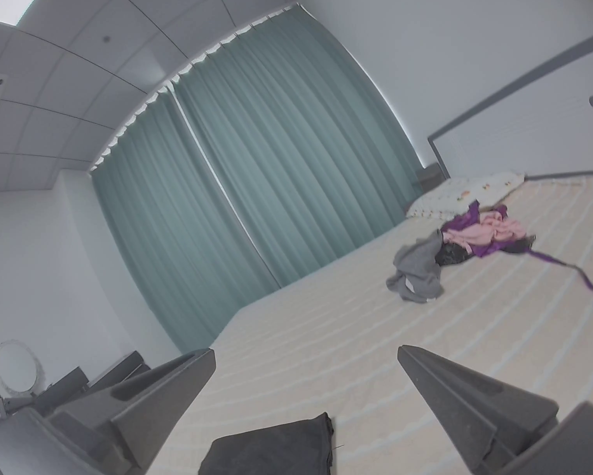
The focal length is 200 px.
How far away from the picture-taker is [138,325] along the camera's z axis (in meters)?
1.781

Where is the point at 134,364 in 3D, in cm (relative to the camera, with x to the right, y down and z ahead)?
(-170.1, 127.5, 150.3)

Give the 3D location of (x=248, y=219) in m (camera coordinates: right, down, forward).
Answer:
(-0.434, -0.162, 1.794)

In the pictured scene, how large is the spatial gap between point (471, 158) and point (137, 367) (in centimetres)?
332.4

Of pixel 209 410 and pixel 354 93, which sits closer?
pixel 209 410

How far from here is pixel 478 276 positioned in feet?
1.338

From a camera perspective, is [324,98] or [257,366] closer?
[257,366]

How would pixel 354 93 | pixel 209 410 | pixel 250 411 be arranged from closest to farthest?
pixel 250 411, pixel 209 410, pixel 354 93

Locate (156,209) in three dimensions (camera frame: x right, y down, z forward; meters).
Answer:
(-1.496, -0.312, 1.897)

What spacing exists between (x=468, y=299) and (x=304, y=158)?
157.5 cm

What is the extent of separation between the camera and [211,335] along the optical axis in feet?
6.698

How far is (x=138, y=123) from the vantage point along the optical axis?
178.8 cm

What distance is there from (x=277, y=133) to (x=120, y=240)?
2223 millimetres

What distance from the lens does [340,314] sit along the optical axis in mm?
673

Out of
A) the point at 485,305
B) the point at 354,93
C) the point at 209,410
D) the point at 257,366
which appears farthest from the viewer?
the point at 354,93

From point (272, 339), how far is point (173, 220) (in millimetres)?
1722

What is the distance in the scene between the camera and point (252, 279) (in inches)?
73.56

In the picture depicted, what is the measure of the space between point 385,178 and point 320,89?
98.5cm

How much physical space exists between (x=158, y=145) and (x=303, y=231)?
69.93 inches

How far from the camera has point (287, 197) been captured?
1.732m

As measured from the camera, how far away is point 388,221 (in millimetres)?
1681

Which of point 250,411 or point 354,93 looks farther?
point 354,93

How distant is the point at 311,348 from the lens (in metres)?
0.563
